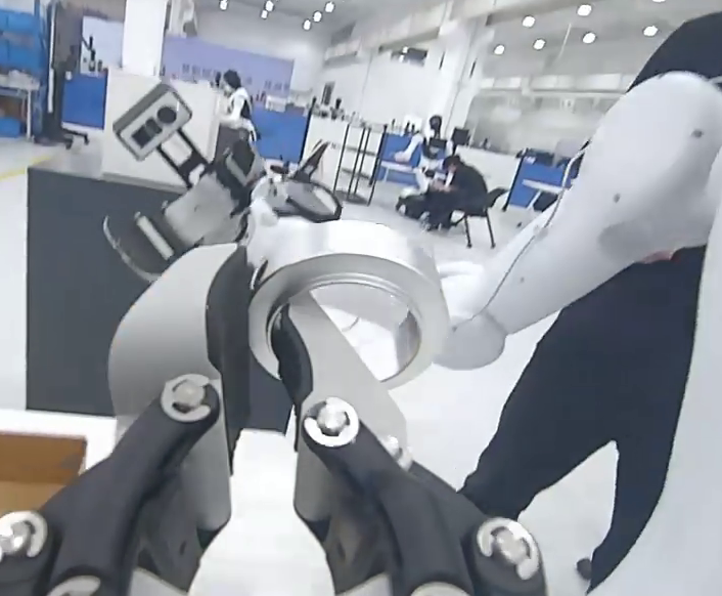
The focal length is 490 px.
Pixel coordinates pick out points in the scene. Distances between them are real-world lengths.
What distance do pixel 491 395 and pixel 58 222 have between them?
218.4 cm

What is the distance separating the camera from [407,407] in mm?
2260

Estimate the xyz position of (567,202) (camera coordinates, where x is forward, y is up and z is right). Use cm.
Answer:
(49.9, 9.0, 19.0)

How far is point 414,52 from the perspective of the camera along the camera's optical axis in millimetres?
7290

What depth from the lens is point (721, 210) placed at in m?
0.329

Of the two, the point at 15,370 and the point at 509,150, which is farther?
the point at 509,150

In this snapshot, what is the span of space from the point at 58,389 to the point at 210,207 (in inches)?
43.87

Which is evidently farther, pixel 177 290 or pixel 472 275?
pixel 472 275

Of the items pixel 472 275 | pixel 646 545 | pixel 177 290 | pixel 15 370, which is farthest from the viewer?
pixel 15 370

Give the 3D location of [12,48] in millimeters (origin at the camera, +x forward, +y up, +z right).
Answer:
(4532, 2706, -3687)

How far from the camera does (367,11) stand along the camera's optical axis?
6945 millimetres

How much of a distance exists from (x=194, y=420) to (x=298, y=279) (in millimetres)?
54

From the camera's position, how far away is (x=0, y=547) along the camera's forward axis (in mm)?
61

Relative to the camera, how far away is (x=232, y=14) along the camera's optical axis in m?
6.510

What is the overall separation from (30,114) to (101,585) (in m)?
6.884

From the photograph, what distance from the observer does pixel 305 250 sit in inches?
4.90

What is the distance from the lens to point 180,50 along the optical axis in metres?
6.231

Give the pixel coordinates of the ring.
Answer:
(349, 305)
